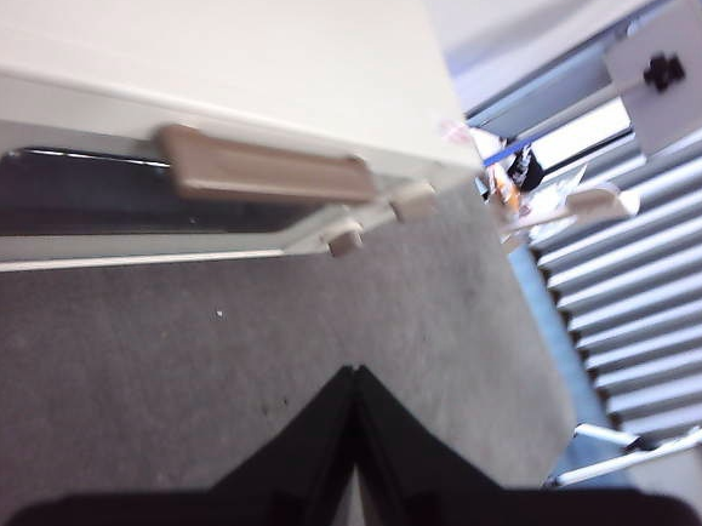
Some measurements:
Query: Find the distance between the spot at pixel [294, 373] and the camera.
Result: 47.5 cm
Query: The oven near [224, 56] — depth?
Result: 23.2 cm
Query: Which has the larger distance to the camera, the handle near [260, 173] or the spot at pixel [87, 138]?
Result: the handle near [260, 173]
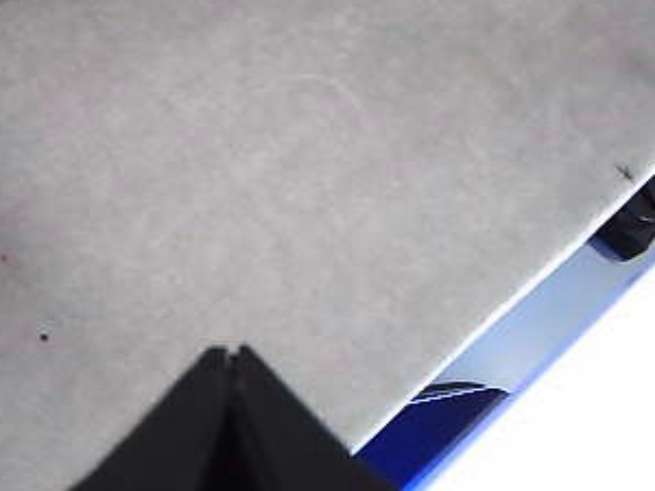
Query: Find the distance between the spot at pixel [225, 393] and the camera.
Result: 11.5 cm
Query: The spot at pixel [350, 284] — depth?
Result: 42.1 cm
